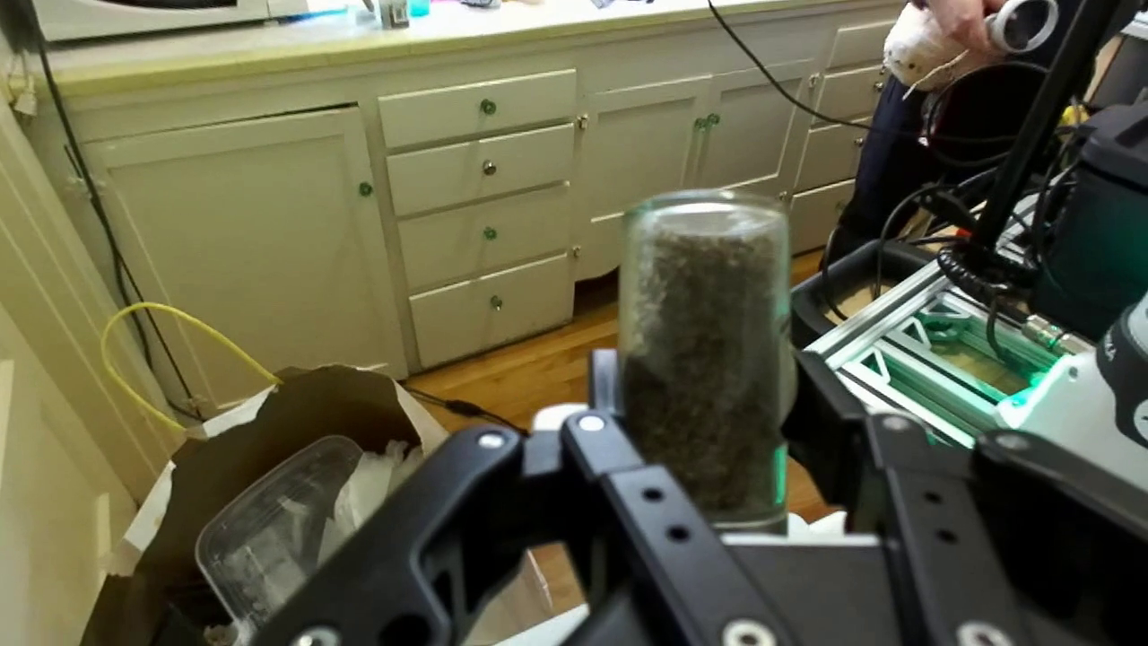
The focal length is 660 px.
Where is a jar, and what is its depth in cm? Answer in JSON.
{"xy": [708, 287], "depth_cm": 14.9}
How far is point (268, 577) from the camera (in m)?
0.56
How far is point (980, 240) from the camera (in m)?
0.73
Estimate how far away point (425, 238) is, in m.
1.57
